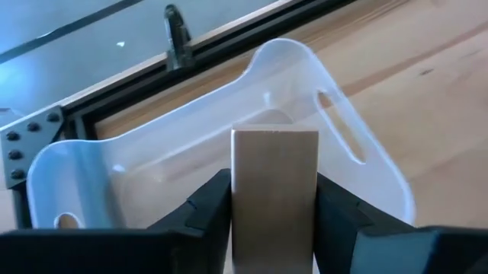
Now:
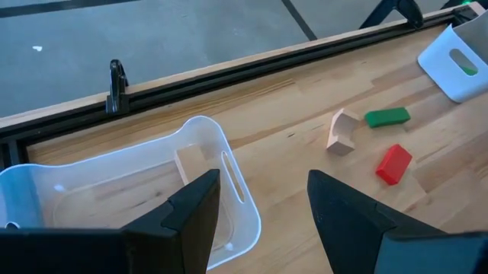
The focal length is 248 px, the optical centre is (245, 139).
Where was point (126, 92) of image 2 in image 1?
[188, 44]
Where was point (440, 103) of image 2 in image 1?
out of view
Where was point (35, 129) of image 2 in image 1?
[99, 101]
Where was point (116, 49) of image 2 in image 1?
hidden
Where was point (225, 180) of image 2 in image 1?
[331, 144]
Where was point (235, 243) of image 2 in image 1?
hidden
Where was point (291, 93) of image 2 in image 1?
[418, 11]
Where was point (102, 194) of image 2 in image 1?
[177, 172]
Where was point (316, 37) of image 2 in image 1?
out of view
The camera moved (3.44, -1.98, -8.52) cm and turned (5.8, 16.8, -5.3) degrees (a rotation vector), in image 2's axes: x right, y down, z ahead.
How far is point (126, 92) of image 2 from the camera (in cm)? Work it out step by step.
Match in image 1: (188, 44)
Lens distortion: small
Corrected for the turn = (188, 44) rotated by (-5.8, -16.8, 5.3) degrees = (116, 54)
Shift in y = 54 − 92 = -38 px
Pixels from centre = 54 − 139 = -85 px
Depth = (focal length × move down − pixels from centre × move ahead) ÷ shift = (248 × (-1.98) − (-85) × (-8.52)) ÷ (-38) = (-491.04 − 724.2) ÷ (-38) = -1215.24 ÷ (-38) = 32.0 cm
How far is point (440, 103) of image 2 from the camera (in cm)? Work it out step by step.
Match in image 1: out of view, so can't triangulate
Estimated depth ≈ 46.8 cm
